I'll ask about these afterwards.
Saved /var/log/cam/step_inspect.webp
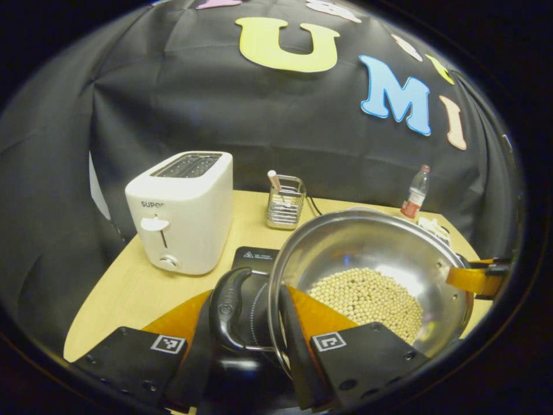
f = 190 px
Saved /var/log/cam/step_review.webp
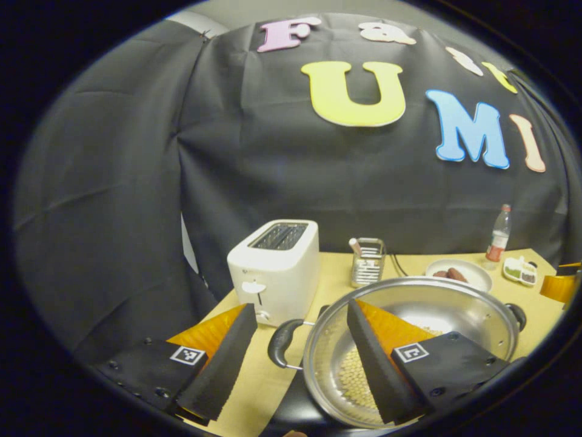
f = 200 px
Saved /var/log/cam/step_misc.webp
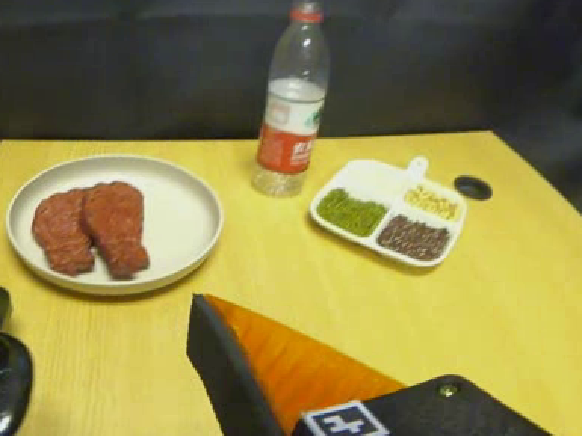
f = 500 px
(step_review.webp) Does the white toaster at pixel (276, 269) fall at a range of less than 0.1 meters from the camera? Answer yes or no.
No.
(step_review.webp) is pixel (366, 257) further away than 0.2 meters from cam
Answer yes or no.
Yes.
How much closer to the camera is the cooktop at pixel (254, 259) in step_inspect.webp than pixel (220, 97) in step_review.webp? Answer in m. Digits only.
0.308
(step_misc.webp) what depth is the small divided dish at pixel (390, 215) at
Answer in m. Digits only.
0.526
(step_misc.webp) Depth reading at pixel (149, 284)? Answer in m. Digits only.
0.378
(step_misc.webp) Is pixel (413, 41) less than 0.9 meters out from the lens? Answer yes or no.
Yes.
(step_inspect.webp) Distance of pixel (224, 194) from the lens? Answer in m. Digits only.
0.295
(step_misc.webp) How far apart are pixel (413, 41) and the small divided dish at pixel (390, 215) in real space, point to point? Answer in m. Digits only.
0.285
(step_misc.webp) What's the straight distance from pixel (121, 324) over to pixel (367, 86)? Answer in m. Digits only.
0.477
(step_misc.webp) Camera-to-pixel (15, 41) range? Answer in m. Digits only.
0.471
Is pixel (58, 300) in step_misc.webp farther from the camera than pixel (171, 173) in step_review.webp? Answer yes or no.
No.
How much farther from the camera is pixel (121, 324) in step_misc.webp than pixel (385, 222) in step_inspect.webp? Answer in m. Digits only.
0.123
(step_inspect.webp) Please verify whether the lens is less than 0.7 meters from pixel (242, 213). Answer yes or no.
Yes.
